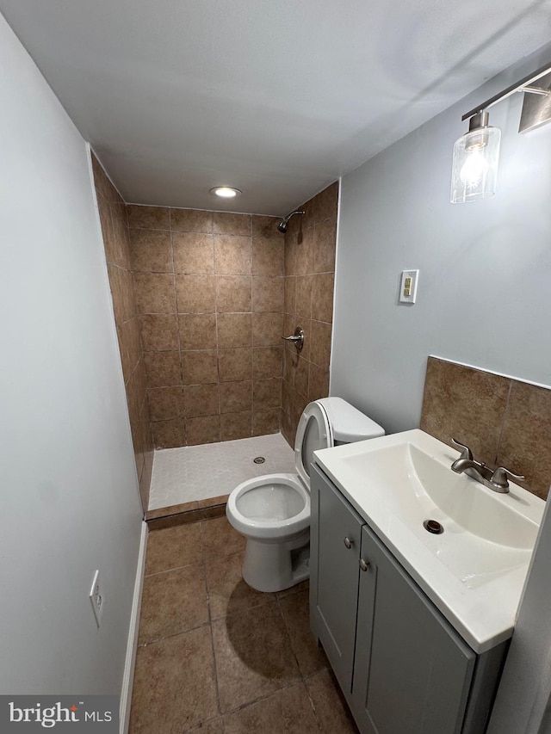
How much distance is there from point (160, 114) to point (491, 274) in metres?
1.25

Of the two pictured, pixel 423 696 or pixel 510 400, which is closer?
pixel 423 696

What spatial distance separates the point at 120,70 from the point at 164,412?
220cm

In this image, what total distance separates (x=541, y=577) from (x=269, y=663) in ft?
4.05

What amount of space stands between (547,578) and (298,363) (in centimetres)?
197

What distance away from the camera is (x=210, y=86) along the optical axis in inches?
35.9

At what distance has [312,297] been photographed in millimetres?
2057

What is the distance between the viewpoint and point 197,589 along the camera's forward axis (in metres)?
1.52

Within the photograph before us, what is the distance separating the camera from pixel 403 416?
1329mm

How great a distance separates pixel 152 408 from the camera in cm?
254

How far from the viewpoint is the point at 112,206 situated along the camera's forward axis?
1.66m

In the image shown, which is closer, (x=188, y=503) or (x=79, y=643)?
(x=79, y=643)

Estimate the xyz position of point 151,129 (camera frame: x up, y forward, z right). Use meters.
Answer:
(0.93, 1.16, -0.49)

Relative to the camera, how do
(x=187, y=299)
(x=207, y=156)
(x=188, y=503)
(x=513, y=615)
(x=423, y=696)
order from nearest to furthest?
(x=513, y=615) < (x=423, y=696) < (x=207, y=156) < (x=188, y=503) < (x=187, y=299)

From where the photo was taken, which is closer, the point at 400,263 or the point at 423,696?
the point at 423,696

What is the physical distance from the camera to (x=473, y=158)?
0.80m

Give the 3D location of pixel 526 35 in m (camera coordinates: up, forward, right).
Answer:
(0.81, 0.72, 0.61)

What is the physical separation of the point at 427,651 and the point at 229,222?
255 cm

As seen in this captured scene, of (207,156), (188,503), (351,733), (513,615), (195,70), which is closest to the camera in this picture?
(513,615)

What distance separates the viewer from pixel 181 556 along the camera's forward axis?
1.71m

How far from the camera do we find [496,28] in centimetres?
70

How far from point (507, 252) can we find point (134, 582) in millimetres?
2026

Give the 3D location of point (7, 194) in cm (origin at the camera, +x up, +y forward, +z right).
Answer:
(37, 64, -58)
